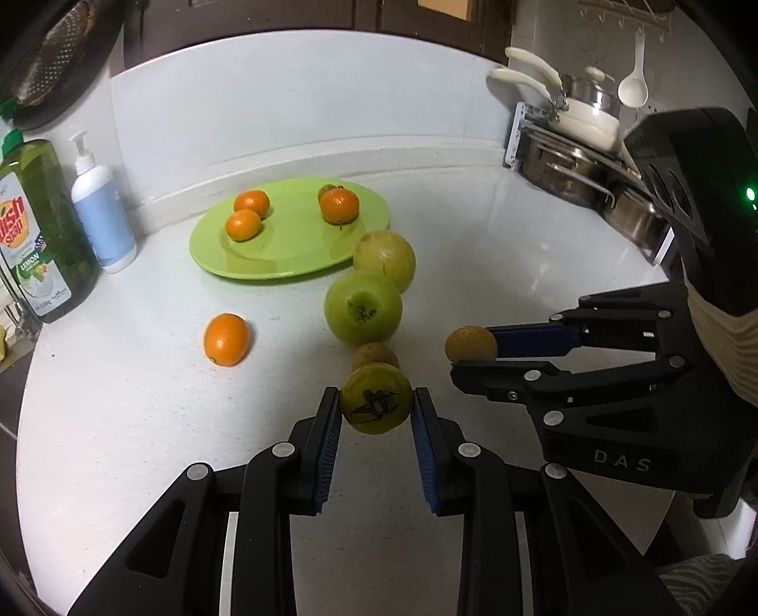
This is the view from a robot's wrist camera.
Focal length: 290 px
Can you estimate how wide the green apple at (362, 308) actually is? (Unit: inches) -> roughly 1.9 inches
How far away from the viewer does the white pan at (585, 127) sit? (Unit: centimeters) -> That's 35.2 centimeters.
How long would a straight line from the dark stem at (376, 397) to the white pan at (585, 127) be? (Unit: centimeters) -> Approximately 61.9 centimeters.
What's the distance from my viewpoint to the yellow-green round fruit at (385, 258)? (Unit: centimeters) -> The camera is 20.8 centimeters from the yellow-green round fruit at (385, 258).
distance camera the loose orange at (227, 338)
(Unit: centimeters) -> About 16.9 centimeters.
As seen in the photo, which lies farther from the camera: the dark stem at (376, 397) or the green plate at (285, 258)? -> The green plate is the more distant one.
